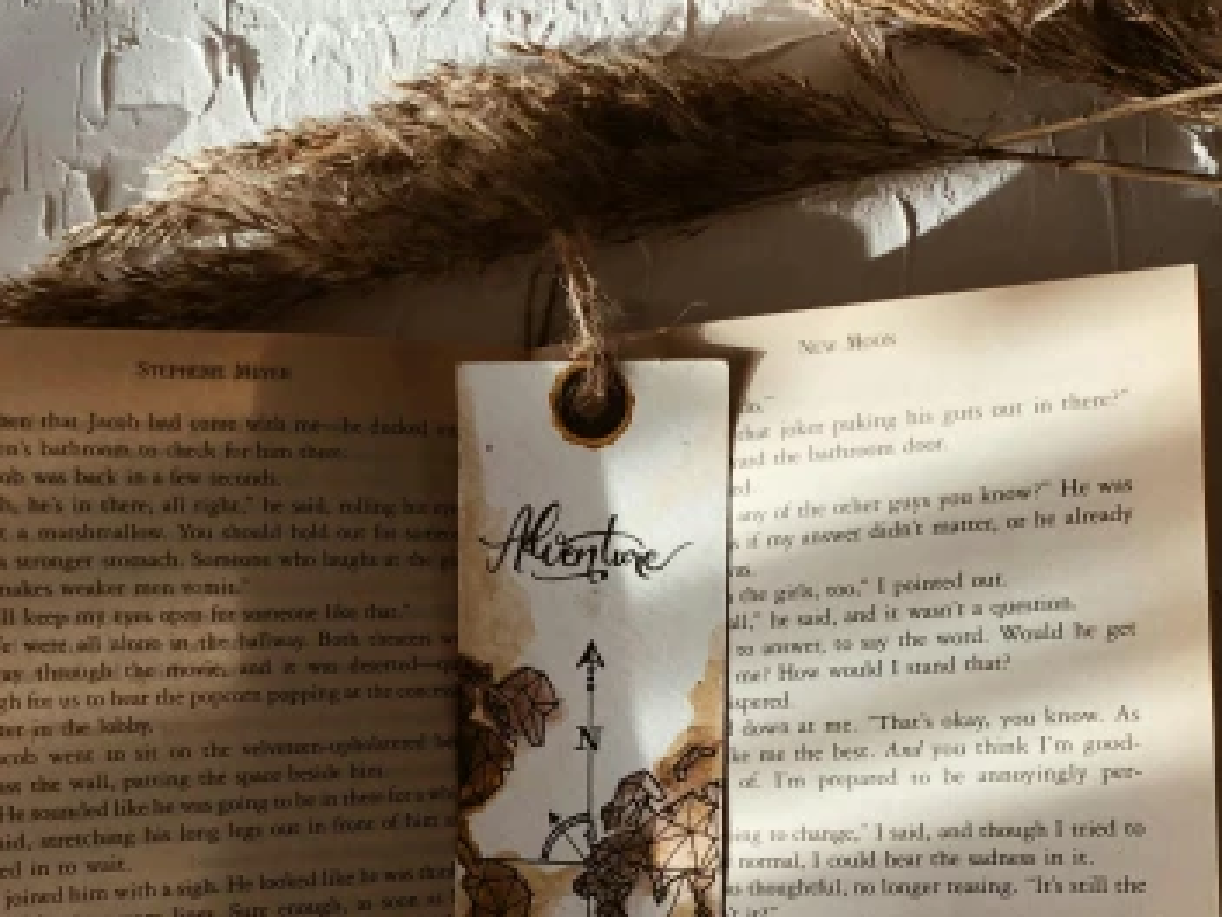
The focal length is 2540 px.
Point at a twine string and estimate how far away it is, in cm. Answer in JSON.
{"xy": [588, 335], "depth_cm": 43.3}
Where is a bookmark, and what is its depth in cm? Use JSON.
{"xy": [591, 738], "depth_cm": 44.4}
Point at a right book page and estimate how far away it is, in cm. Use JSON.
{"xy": [949, 877], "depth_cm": 43.0}
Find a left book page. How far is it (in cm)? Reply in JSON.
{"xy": [182, 887], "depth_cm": 44.5}
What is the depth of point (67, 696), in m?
0.442
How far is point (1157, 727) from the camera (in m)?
0.417
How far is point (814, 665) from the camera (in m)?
0.437
